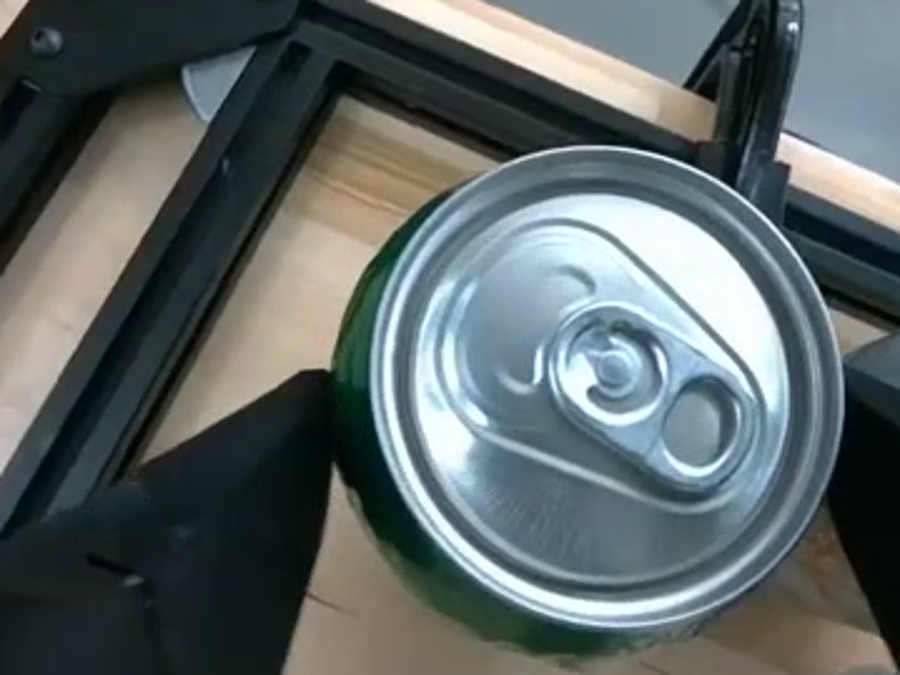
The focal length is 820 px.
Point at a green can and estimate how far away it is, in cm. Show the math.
Position in the image: (580, 412)
Edge pixels: (361, 513), (814, 286)
Size in pixels = sqrt((814 - 361)^2 + (513 - 286)^2) = 507 px
Physical size ≈ 6.1 cm
Depth = focal length * physical size / size in pixels = 820 * 6.1 / 507 = 9.9 cm
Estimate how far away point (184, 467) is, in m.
0.076
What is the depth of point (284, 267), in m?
0.218
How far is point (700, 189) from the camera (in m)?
0.102
